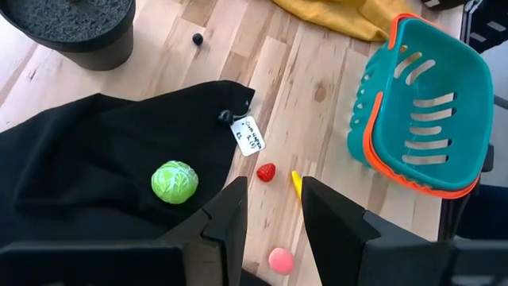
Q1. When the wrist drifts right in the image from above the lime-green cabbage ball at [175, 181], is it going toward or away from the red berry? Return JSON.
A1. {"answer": "toward"}

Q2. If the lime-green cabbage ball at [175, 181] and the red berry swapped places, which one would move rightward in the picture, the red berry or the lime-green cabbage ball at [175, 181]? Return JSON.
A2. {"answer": "the lime-green cabbage ball"}

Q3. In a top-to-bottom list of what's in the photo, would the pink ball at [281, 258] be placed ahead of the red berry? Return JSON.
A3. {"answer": "no"}

